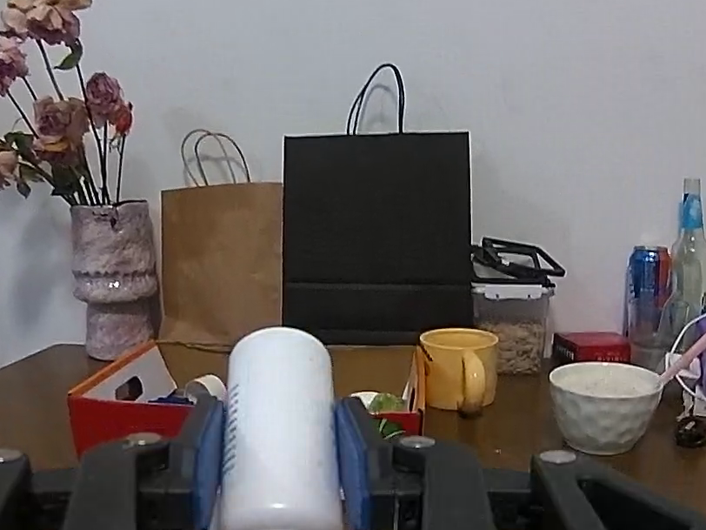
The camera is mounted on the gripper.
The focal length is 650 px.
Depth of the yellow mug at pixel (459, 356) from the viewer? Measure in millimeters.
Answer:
The camera sees the yellow mug at pixel (459, 356) at a depth of 712 mm.
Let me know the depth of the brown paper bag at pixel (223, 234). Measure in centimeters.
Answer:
In this image, the depth of the brown paper bag at pixel (223, 234) is roughly 97.1 cm.
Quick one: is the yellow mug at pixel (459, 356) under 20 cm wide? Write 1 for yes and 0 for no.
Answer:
1
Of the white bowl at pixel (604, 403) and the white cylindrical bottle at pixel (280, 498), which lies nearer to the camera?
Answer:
Comparing the white bowl at pixel (604, 403) with the white cylindrical bottle at pixel (280, 498), the nearer to the camera is the white cylindrical bottle.
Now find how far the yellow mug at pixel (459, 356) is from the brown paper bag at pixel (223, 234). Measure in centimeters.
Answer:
The brown paper bag at pixel (223, 234) and the yellow mug at pixel (459, 356) sit about 41.6 cm from each other.
